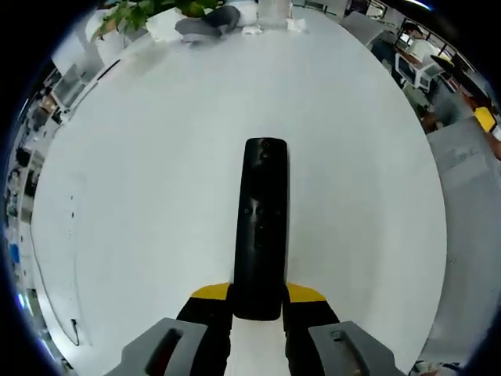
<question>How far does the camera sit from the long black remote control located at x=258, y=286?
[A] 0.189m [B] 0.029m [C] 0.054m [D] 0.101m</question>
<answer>D</answer>
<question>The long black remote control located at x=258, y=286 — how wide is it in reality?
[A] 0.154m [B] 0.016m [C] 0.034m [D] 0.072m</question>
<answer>C</answer>
